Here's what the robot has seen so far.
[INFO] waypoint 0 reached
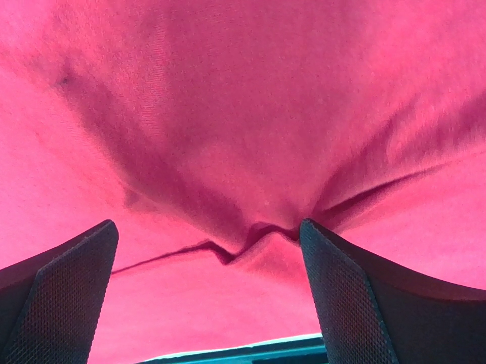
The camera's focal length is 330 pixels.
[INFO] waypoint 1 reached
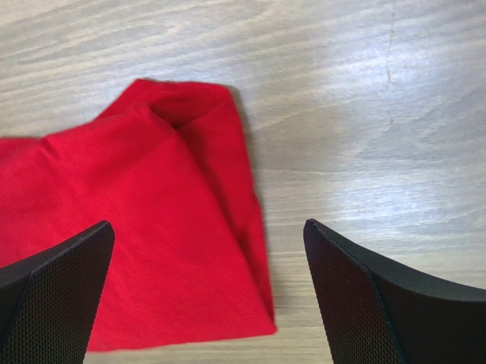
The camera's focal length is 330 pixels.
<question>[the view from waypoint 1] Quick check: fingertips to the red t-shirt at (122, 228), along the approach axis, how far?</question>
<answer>The axial distance from the jaws to the red t-shirt at (122, 228) is 6 cm.</answer>
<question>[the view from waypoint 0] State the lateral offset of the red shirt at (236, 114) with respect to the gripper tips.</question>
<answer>The lateral offset of the red shirt at (236, 114) from the gripper fingertips is 1 cm to the right.</answer>
